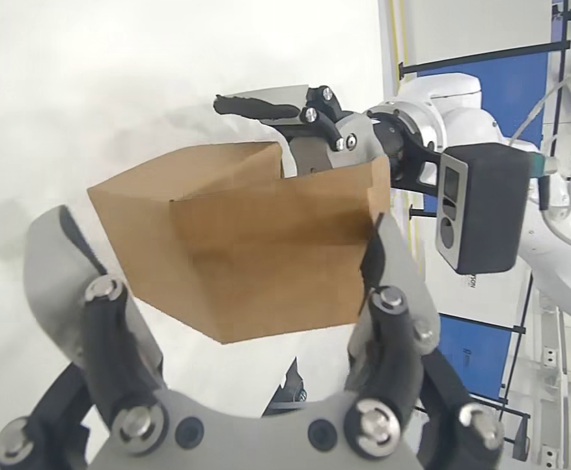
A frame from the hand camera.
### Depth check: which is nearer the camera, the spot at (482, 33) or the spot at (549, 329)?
the spot at (482, 33)

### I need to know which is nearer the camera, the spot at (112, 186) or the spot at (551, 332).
the spot at (112, 186)

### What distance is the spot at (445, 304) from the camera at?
3.75 m

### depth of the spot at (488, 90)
2.42 m

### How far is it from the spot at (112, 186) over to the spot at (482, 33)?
2.92 m

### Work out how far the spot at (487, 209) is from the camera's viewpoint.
0.16 m

